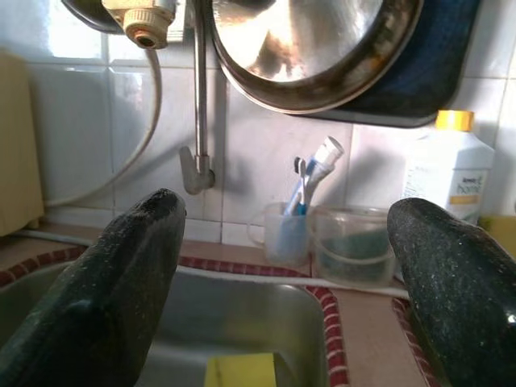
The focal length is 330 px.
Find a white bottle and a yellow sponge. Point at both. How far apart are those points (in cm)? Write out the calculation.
White bottle: at (448, 163), depth ≈ 36.8 cm
Yellow sponge: at (240, 370), depth ≈ 43.2 cm
Gap across the image ≈ 36.3 cm
Depth gap = 43.2 - 36.8 = 6.4 cm
Total distance = sqrt(gap across the image^2 + depth gap^2) = sqrt(36.3^2 + 6.4^2) = 36.9 cm
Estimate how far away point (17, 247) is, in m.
0.47
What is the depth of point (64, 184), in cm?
54.8
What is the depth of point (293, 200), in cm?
43.4
